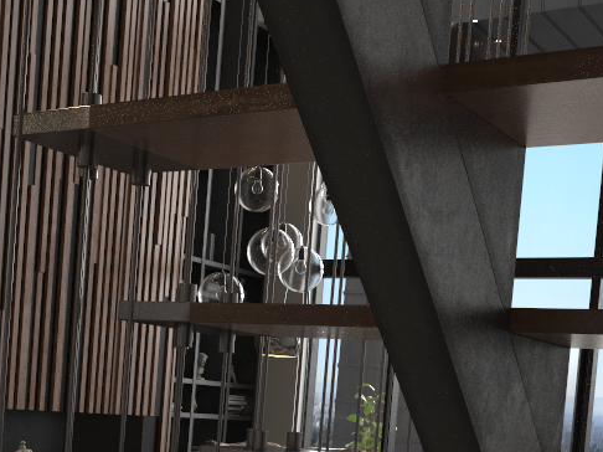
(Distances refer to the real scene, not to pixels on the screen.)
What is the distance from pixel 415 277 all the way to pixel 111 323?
7111 millimetres

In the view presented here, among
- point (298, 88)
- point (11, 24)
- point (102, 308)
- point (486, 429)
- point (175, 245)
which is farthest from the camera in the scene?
point (175, 245)

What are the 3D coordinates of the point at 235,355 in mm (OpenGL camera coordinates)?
(-617, -1195, -10153)

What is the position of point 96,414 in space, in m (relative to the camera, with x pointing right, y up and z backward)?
(-1.60, -1.44, -8.32)

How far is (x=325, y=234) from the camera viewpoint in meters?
10.2

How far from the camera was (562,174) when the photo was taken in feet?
30.1

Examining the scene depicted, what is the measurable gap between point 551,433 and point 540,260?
7.70 metres

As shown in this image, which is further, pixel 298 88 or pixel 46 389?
pixel 46 389

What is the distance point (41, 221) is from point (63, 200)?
280 mm

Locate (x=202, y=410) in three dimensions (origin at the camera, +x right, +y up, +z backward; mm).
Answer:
(-886, -1637, -9690)

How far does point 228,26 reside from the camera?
33.6ft

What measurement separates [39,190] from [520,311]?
6533mm

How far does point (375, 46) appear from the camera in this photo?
1.05 m

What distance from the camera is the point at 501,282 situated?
1319 mm

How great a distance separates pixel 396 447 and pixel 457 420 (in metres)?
8.41

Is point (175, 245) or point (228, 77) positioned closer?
point (175, 245)

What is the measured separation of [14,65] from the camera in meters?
7.39

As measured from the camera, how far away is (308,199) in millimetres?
10083

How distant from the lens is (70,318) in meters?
7.73

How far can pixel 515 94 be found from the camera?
117 cm

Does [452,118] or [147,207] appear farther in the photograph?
[147,207]

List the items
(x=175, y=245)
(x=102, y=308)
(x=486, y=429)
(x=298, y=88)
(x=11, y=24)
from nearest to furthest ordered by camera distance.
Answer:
(x=298, y=88) → (x=486, y=429) → (x=11, y=24) → (x=102, y=308) → (x=175, y=245)

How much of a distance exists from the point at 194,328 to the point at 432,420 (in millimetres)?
574
